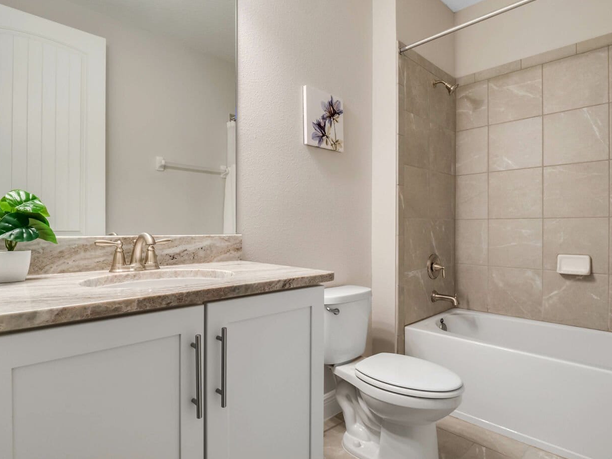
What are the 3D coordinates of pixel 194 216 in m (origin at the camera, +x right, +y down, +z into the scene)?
(-0.43, -0.05, 1.51)

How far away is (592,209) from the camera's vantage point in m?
2.22

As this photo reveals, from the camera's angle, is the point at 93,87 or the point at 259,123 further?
the point at 259,123

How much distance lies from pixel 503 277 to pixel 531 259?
8.2 inches

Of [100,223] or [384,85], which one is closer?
[100,223]

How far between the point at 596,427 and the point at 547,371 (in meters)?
0.26

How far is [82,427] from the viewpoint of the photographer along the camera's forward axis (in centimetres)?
75

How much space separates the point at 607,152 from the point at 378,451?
2.01 m

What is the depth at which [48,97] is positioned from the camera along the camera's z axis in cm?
115

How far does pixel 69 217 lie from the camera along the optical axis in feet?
3.95

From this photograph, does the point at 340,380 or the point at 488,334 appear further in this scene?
the point at 488,334

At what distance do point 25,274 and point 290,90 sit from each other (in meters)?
1.31

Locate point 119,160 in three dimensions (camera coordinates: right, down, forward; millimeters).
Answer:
(-636, -235, 1320)

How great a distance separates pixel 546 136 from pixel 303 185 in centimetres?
161

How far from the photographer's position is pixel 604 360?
2125 mm

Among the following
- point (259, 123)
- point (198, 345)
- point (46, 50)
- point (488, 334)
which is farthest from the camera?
point (488, 334)

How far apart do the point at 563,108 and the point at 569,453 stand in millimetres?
1855

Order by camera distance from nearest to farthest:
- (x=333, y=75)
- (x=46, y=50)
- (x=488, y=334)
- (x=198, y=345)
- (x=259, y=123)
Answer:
(x=198, y=345) → (x=46, y=50) → (x=259, y=123) → (x=333, y=75) → (x=488, y=334)

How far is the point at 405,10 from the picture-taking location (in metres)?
2.31

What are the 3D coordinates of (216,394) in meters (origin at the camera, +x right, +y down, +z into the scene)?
(-0.22, 0.40, 0.95)

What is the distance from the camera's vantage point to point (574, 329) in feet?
7.37

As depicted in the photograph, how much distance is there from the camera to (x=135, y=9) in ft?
4.46

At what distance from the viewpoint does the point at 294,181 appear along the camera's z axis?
1.86 meters
